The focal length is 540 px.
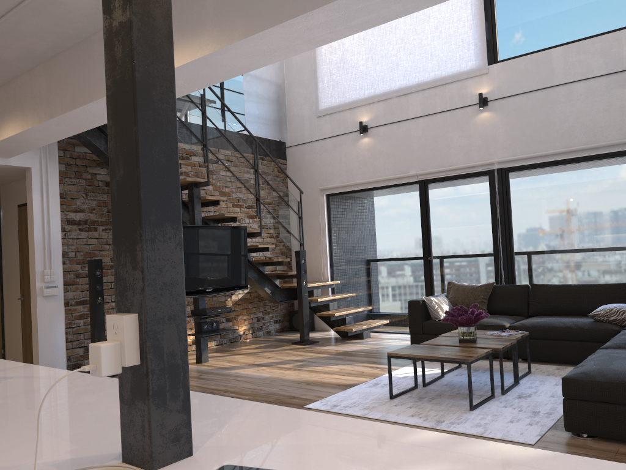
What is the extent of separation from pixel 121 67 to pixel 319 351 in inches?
218

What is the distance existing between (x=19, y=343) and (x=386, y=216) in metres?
4.92

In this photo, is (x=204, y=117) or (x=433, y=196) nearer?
(x=204, y=117)

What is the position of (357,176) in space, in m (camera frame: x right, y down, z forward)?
(0.64, -0.95, 7.74)

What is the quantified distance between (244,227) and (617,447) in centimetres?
445

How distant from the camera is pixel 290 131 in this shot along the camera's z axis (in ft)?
27.9

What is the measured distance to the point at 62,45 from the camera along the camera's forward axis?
378cm

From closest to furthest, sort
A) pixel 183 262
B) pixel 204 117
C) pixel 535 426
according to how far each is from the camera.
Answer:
pixel 183 262, pixel 535 426, pixel 204 117

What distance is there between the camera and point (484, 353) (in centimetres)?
386

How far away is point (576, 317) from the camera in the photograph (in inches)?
207

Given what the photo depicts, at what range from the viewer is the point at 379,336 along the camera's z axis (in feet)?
23.7

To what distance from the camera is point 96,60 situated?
3615mm

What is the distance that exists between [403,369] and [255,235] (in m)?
2.54

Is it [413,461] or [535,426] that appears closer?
[413,461]

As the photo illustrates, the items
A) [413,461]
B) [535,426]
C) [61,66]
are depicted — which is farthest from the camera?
[61,66]

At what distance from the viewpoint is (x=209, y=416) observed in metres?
1.36

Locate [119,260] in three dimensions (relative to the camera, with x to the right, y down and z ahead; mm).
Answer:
(-382, 34, 1071)

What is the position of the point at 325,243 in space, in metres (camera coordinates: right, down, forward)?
(0.19, 0.00, 8.11)

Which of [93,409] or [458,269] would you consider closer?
[93,409]

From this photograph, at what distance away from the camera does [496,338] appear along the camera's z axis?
175 inches

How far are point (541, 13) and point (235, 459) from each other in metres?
6.63

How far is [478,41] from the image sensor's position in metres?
6.62

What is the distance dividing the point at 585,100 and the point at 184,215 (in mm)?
4662
